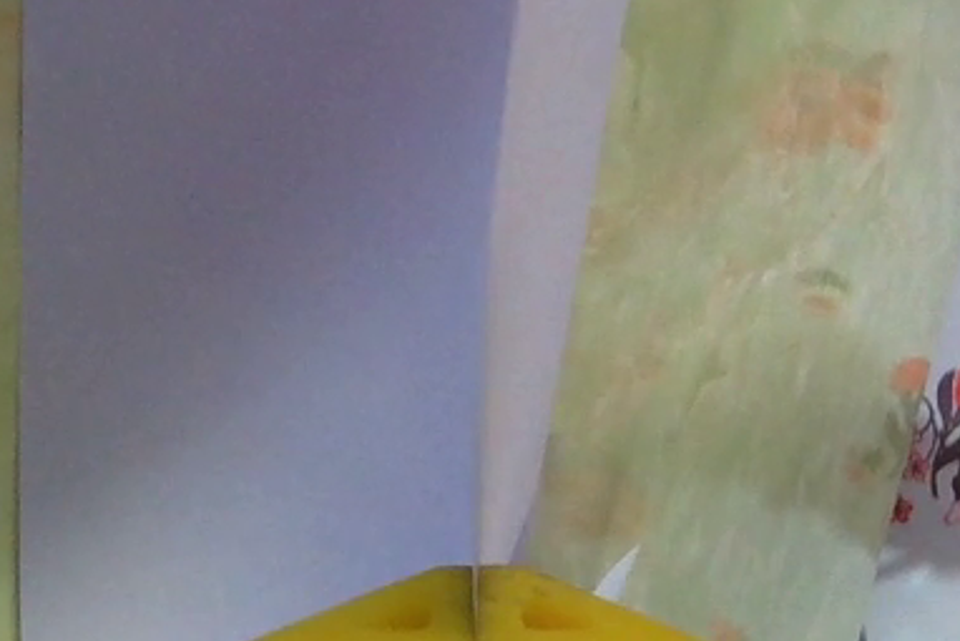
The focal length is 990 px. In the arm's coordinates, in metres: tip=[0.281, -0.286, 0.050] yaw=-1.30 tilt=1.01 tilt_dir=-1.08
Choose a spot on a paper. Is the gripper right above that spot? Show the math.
Paper: at (267, 36)
Where the gripper would land: (211, 445)
Offset right in the picture ≈ 0.011 m
Offset up in the picture ≈ 0.046 m
Picture right, in the arm's axes = (cos(yaw), sin(yaw)) = (cos(-1.30), sin(-1.30)) = (0.267, -0.964)
Picture up, in the arm's axes = (-sin(yaw), cos(yaw)) = (0.964, 0.267)
Move = offset right · picture right + offset up · picture up = 0.011 · (0.267, -0.964) + 0.046 · (0.964, 0.267) = (0.047, 0.002) m
New position = tip + move = (0.281, -0.286) + (0.047, 0.002) = (0.328, -0.284) m
Length of the move = √(0.047² + 0.002²) = 0.047 m
Lined up (within 0.02 m)? 0.047 ≥ 0.02, so no
